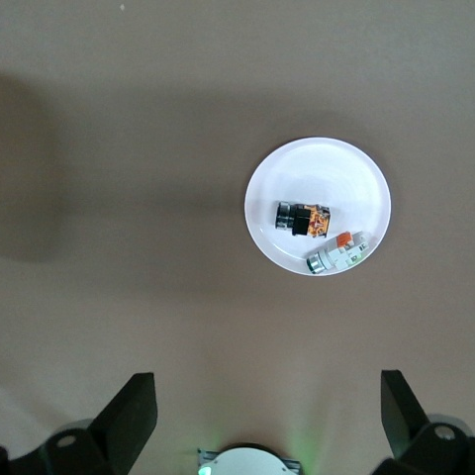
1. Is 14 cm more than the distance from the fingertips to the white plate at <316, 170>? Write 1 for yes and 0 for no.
0
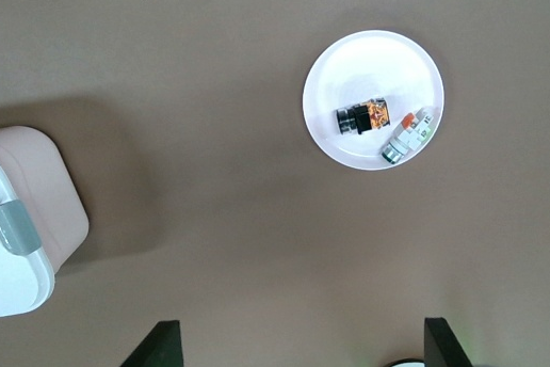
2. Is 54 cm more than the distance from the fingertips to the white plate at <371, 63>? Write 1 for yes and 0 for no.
1
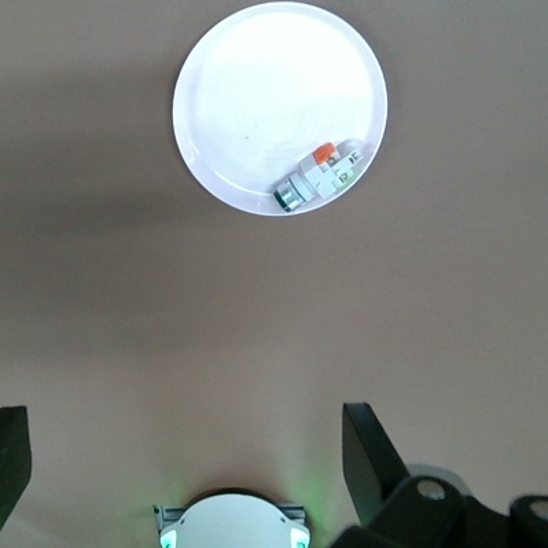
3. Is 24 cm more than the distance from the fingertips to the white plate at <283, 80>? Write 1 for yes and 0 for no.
0
